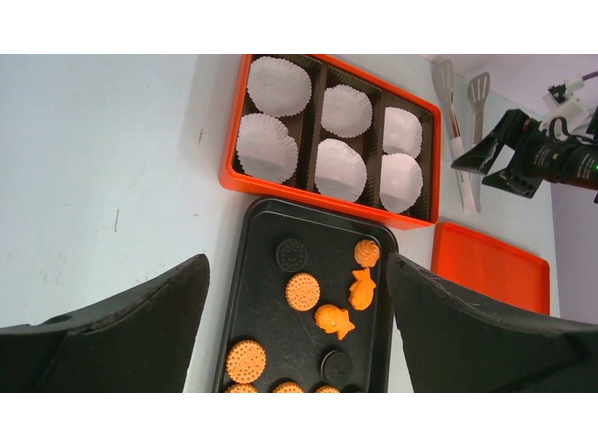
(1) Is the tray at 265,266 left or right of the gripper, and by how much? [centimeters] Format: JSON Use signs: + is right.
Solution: {"right_cm": -4.4}
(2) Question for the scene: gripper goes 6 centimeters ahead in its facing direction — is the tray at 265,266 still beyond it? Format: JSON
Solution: {"answer": true}
